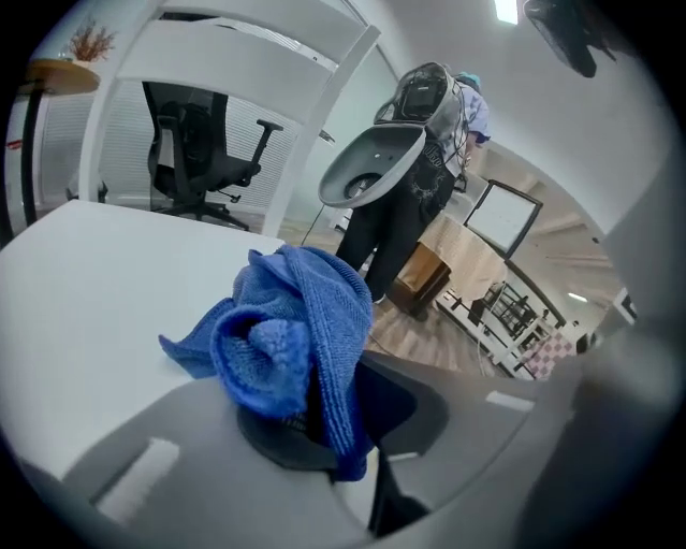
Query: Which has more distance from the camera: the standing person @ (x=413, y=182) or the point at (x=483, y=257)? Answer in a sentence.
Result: That's the point at (x=483, y=257).
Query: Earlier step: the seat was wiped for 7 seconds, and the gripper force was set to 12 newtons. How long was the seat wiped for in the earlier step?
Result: 7 seconds
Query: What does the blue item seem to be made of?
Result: It seems to be made of soft, fuzzy towel fabric.
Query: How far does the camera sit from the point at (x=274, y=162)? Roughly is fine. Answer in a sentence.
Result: It's about 125 cm away.
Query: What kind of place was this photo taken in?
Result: an indoor room with a wooden-looking floor
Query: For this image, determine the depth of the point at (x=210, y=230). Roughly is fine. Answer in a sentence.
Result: It's roughly 18 cm from the lens.
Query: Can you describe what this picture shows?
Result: A gripper holds a crumpled blue cloth next to a white chair, with a person standing in the room behind it.
